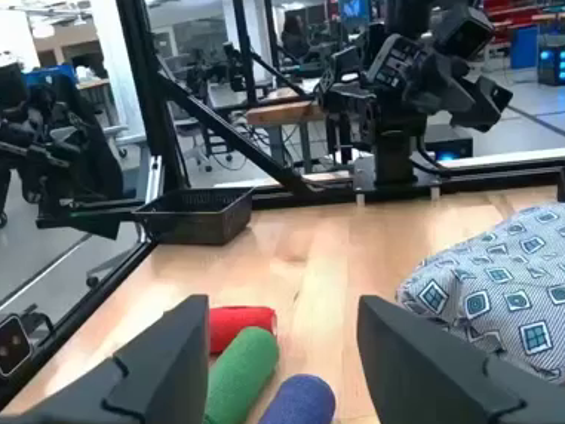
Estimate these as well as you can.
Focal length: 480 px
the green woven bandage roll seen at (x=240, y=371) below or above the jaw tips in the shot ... below
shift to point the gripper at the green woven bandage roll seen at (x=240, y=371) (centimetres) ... left: 1; down: 16
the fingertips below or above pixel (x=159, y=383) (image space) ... above
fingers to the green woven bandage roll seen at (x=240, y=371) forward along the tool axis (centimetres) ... 19
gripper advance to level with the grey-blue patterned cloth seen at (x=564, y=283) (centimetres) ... 20
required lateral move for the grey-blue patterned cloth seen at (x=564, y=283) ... right
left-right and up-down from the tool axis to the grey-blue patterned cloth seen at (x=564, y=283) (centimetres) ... right: 21; down: 9
